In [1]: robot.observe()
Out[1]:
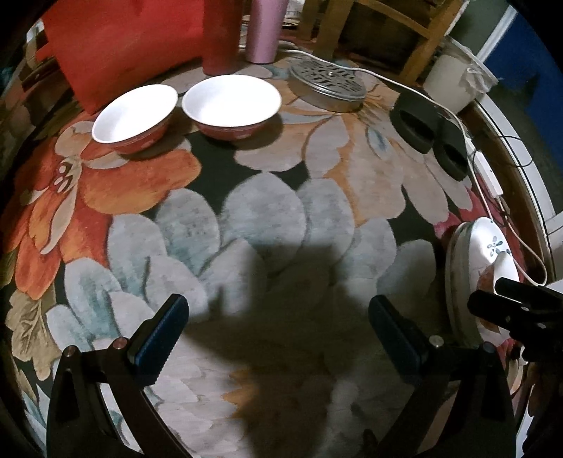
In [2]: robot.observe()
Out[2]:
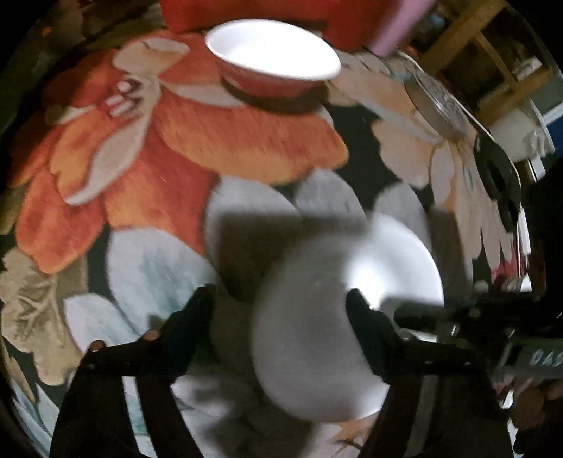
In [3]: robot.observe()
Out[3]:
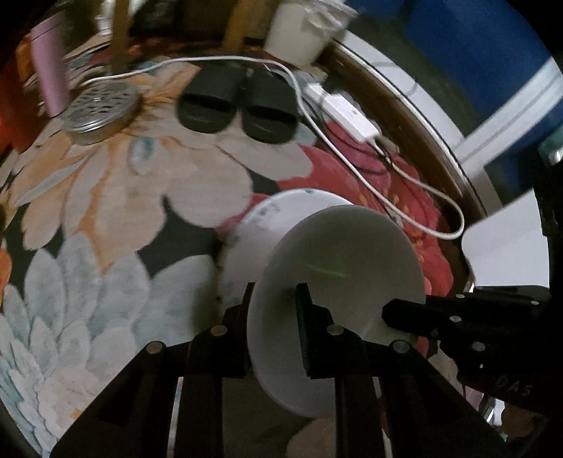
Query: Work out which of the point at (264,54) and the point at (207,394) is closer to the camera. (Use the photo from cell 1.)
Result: The point at (207,394).
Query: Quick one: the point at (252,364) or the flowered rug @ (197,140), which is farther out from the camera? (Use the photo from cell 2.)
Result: The flowered rug @ (197,140).
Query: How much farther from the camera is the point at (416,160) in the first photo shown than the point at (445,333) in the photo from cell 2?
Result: 218 mm.
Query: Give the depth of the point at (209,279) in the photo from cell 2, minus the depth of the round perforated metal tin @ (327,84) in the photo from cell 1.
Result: -140 mm.
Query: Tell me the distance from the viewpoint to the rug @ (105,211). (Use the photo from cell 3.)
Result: About 187 mm.
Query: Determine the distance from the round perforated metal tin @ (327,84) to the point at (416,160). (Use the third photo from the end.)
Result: About 190 mm.
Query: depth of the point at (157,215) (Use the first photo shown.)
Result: About 185 mm.
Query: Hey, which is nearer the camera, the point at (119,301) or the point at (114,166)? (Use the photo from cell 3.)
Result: The point at (119,301).
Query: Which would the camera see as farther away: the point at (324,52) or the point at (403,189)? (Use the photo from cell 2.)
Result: The point at (403,189).
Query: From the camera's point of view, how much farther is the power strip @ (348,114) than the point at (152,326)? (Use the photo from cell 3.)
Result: About 227 mm.
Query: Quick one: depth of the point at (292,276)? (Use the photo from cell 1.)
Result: About 190 mm.
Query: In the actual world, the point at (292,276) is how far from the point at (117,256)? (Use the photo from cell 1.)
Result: About 168 mm.
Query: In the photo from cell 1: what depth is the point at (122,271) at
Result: About 159 mm.
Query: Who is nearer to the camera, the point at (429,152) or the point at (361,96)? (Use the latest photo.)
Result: The point at (429,152).
